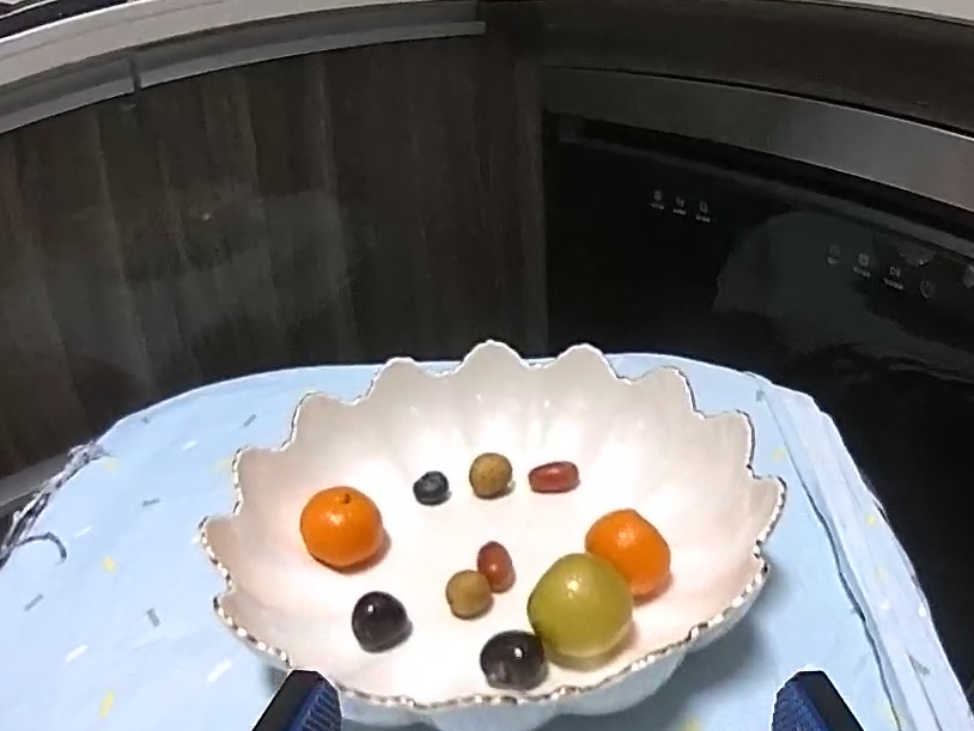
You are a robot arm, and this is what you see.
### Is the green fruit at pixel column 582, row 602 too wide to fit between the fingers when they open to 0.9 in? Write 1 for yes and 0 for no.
1

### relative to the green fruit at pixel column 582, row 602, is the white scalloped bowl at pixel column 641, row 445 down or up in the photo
up

